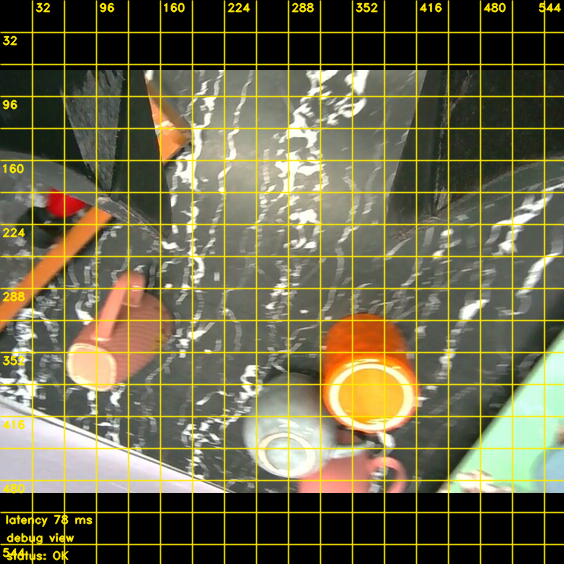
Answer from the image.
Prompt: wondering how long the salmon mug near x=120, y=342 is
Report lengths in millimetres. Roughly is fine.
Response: 117 millimetres

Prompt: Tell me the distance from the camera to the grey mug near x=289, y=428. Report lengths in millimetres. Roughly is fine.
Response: 367 millimetres

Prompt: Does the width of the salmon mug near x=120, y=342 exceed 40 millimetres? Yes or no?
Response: yes

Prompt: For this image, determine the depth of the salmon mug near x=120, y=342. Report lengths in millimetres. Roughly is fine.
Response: 367 millimetres

